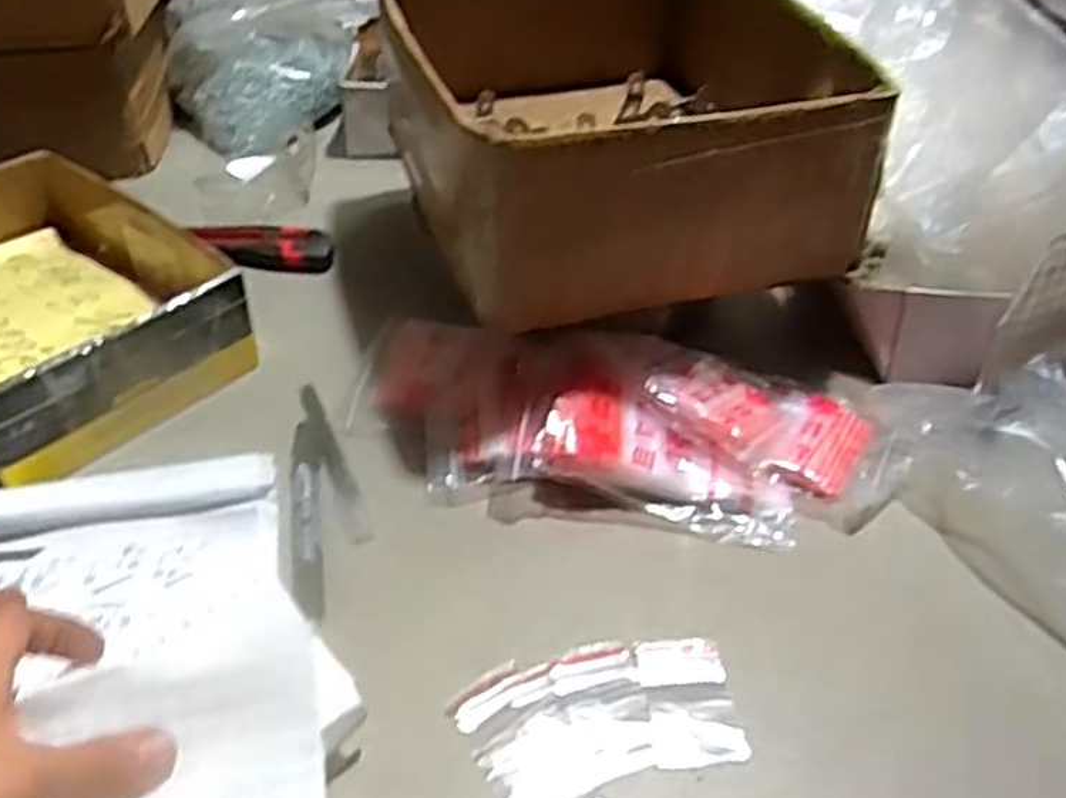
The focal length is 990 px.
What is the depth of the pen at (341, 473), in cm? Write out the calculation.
Edge pixels: (306, 384), (364, 543)
True size parallel to the image plane ≈ 9.9 cm
Size in pixels = sqrt((364 - 306)^2 + (543 - 384)^2) = 169 px
Depth = focal length * true size / size in pixels = 990 * 9.9 / 169 = 58.0 cm
